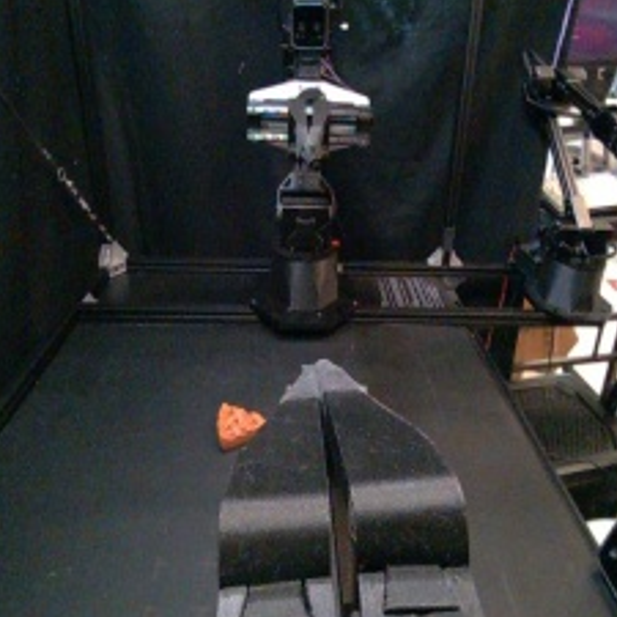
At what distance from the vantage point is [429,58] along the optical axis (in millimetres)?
950

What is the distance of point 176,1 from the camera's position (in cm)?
91.1

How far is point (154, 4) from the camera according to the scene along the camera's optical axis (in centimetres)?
91.1

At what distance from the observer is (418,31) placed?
938 millimetres

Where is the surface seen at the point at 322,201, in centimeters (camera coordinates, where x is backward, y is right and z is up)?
(-77.2, 2.5, 14.5)

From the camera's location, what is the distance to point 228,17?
92.3 centimetres

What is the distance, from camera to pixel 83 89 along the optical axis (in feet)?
3.047

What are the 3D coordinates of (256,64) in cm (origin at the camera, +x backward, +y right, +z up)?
(-95.3, -11.8, 41.2)

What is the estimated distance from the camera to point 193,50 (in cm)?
94.3

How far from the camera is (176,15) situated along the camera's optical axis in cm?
91.9

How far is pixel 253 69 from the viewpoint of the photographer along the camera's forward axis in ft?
3.136
